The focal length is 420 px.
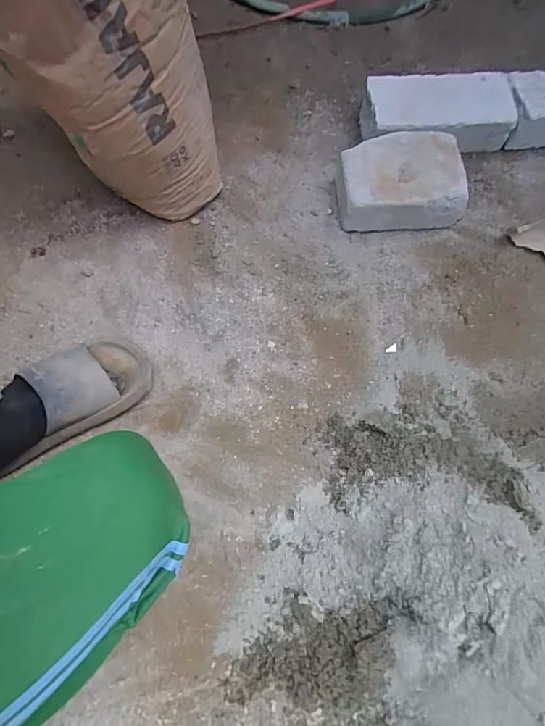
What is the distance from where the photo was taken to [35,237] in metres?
0.703

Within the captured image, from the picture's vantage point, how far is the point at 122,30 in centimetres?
45.8

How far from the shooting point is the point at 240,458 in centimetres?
59.9

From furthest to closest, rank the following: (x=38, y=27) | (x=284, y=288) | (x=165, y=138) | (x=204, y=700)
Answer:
(x=284, y=288) > (x=165, y=138) > (x=204, y=700) > (x=38, y=27)

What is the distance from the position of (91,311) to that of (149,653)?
474 mm

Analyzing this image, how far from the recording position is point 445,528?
0.500 m

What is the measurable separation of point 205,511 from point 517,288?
0.630 m

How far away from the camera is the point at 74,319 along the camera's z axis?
0.655 metres

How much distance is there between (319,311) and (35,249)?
0.478 meters

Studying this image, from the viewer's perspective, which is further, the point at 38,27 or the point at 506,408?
the point at 506,408

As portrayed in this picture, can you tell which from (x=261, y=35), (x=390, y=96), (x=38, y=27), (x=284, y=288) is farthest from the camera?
(x=261, y=35)

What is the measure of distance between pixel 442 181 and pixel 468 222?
0.370 ft

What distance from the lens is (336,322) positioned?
0.687 m

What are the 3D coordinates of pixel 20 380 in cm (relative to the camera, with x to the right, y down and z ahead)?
(-32.7, 2.2, 55.0)

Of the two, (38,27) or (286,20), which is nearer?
(38,27)

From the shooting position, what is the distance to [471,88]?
803mm

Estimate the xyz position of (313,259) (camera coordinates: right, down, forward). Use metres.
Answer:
(0.070, -0.177, 0.722)

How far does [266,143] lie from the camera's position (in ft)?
2.668

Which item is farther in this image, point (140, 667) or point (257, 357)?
point (257, 357)

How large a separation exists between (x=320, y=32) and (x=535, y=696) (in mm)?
1222

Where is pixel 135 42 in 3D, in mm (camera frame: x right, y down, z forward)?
(-155, -363, 480)

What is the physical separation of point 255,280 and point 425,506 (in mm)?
423

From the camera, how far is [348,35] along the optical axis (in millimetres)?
969
